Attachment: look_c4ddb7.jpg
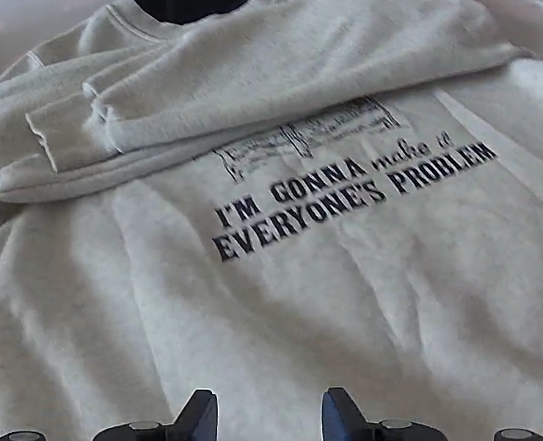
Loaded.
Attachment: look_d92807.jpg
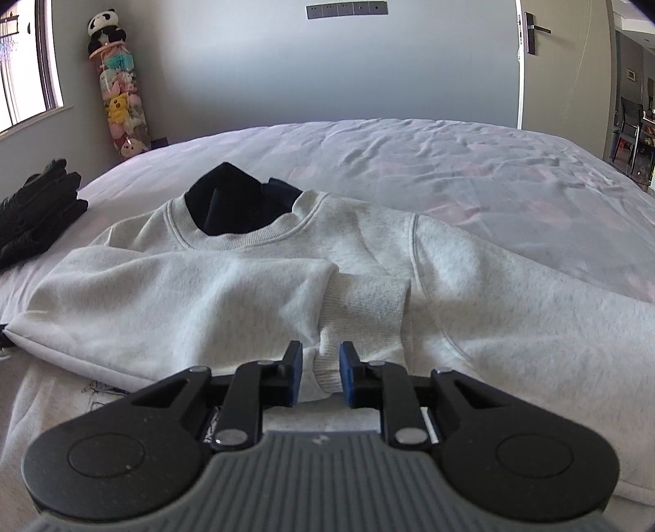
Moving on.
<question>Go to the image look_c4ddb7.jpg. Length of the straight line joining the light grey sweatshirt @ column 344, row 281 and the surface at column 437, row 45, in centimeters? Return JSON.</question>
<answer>{"answer_cm": 24.8}</answer>
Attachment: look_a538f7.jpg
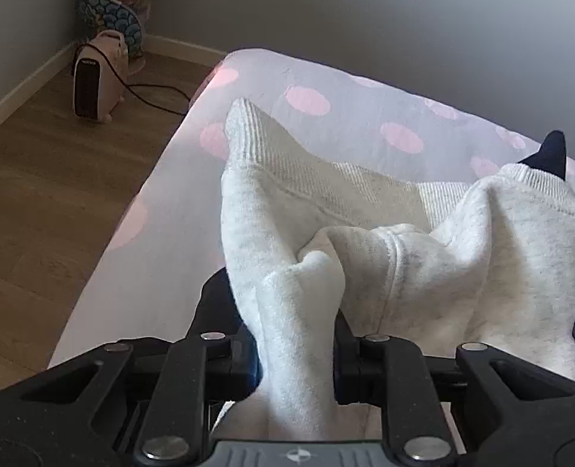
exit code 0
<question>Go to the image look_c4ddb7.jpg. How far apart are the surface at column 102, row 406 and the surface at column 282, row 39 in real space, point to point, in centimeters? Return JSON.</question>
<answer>{"answer_cm": 35.8}</answer>
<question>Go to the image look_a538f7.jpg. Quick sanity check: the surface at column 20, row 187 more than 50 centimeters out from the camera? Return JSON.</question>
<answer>{"answer": true}</answer>
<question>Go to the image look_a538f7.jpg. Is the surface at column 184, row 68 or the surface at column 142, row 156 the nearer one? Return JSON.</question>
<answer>{"answer": "surface at column 142, row 156"}</answer>
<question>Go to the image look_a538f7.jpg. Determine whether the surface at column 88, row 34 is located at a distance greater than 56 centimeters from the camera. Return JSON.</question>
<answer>{"answer": true}</answer>
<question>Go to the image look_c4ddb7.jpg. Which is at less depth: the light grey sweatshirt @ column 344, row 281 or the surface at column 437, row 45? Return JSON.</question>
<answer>{"answer": "light grey sweatshirt @ column 344, row 281"}</answer>
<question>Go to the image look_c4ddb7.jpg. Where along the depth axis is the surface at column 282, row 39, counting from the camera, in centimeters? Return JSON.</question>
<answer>{"answer_cm": 48.3}</answer>
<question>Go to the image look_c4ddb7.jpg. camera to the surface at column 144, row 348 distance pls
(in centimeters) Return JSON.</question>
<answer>{"answer_cm": 28.8}</answer>
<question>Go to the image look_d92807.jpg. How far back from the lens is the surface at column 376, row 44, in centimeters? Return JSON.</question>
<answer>{"answer_cm": 129.8}</answer>
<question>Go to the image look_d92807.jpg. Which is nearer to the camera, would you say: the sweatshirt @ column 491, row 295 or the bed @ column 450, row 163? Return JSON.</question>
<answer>{"answer": "sweatshirt"}</answer>
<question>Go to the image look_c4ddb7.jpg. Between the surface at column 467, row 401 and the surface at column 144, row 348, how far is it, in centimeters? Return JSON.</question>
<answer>{"answer_cm": 17.5}</answer>
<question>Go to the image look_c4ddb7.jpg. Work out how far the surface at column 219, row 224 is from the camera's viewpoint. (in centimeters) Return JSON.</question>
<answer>{"answer_cm": 35.5}</answer>
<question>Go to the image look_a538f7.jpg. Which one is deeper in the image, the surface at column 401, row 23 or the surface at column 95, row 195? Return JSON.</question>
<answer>{"answer": "surface at column 401, row 23"}</answer>
